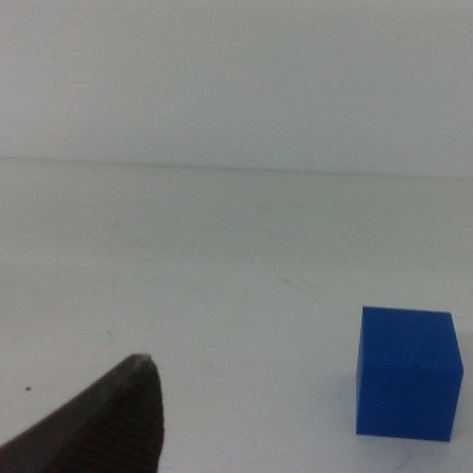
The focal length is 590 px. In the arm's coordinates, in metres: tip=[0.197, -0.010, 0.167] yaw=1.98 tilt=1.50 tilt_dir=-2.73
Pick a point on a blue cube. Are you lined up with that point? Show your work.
Blue cube: pixel (407, 372)
Spot straight below the gripper: below the picture
Gap right in the picture ≈ 0.043 m
Gap up in the picture ≈ 0.143 m
Picture right, in the arm's axes = (cos(yaw), sin(yaw)) = (cos(1.98), sin(1.98)) = (-0.398, 0.917)
Picture up, in the arm's axes = (-sin(yaw), cos(yaw)) = (-0.917, -0.398)
Move = gap right × picture right + gap up × picture up = 0.043 × (-0.398, 0.917) + 0.143 × (-0.917, -0.398) = (-0.148, -0.017) m
Goal = tip + move = (0.197, -0.010) + (-0.148, -0.017) = (0.049, -0.027) m
Distance to move = √((-0.148)² + (-0.017)²) = 0.149 m
Lined up (within 0.02 m)? 0.149 ≥ 0.02, so no
